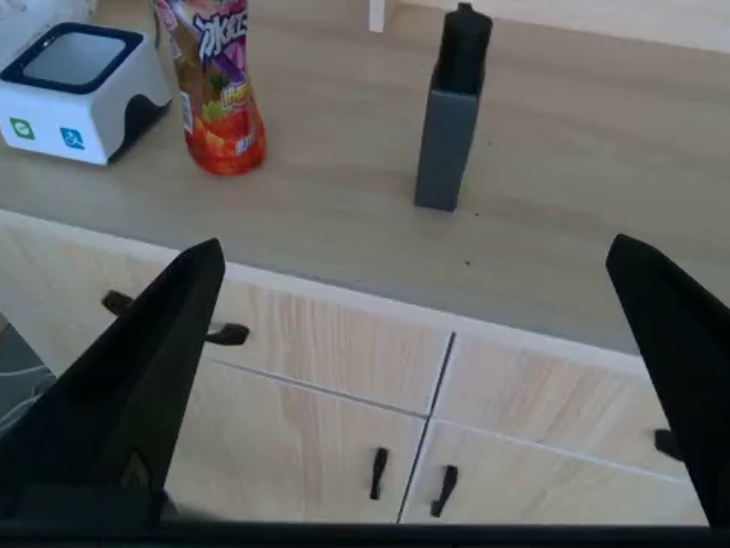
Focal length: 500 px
Q1. Find the distance between the point at x=98, y=229 and the camera. I need it in cm.
A1. 38.6 centimeters

Q2. Is it the point at x=677, y=69 or the point at x=131, y=423 that's farther from the camera?
A2. the point at x=677, y=69

Q3. Between the point at x=152, y=401 and the point at x=603, y=124, which is nearer the lens?
A3. the point at x=152, y=401

Q4. Seen from the camera, which is farther off, the point at x=342, y=50 or the point at x=166, y=157?
A4. the point at x=342, y=50

Q5. how far is the point at x=152, y=401 from the point at x=98, y=229 in real life
I need it in cm.
A5. 34.9 centimeters

Q6. Tell me the distance between the point at x=166, y=157 and the point at x=677, y=69. I need it in cm.
A6. 58.2 centimeters

